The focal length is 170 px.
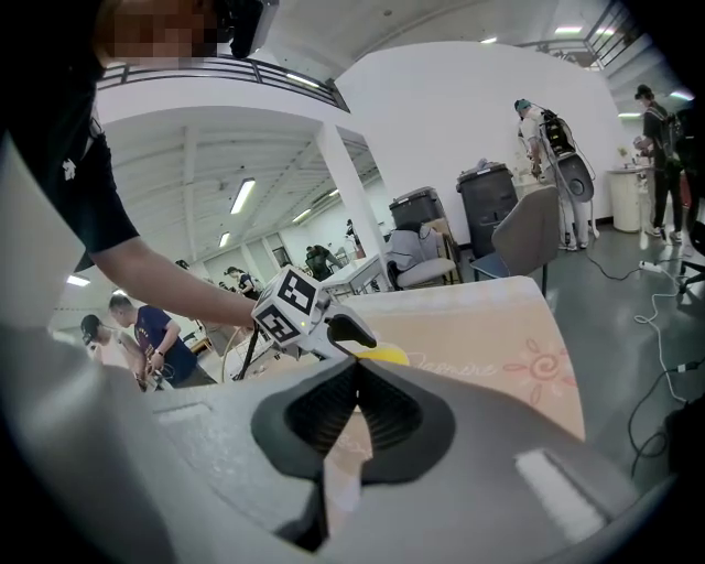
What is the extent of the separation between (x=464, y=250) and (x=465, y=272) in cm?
79.8

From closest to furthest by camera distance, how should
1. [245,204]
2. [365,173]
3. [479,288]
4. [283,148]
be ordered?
[479,288]
[283,148]
[245,204]
[365,173]

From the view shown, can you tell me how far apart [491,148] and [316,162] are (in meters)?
3.158

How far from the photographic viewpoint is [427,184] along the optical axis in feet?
7.185

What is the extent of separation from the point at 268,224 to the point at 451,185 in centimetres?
477.8

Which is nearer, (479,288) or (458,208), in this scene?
(479,288)

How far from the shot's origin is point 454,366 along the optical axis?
0.233 meters

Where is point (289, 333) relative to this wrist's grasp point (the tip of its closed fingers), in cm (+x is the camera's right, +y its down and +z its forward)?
(-8.4, 2.2, 9.6)

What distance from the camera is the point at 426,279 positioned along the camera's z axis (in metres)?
1.080

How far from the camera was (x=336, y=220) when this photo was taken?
520.4cm

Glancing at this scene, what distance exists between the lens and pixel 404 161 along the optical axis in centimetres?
218.9

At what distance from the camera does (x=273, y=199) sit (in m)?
3.626

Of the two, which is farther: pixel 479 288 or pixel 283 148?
pixel 283 148

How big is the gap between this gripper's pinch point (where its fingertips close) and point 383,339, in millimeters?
294

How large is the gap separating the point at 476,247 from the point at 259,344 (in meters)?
2.243

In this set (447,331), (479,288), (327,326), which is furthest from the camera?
(479,288)

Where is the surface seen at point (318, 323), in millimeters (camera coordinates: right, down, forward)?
(-61, 73, 246)

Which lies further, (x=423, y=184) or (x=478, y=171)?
(x=423, y=184)

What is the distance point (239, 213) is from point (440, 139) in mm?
4421

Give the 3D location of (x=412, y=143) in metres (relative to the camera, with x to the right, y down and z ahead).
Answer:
(0.793, -1.937, 2.002)

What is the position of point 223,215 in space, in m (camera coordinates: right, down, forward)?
(-3.086, -1.379, 3.062)

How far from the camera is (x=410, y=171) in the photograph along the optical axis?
87.46 inches

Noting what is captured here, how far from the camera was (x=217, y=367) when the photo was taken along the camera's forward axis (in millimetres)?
2373

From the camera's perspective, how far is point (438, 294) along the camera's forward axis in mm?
443

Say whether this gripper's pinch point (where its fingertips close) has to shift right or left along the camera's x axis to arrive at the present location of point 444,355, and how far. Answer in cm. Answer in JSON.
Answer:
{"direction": "right", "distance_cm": 16.1}

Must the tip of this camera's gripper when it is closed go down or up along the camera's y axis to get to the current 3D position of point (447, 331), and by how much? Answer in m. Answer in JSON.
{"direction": "down", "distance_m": 0.062}

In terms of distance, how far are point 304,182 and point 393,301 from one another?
4370 millimetres
